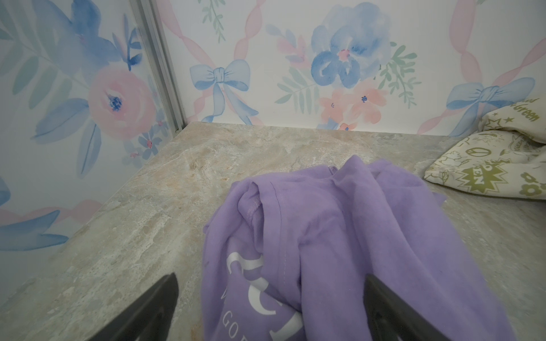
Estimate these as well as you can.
The purple cloth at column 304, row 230 is located 8.3 cm from the end effector's fingertips.
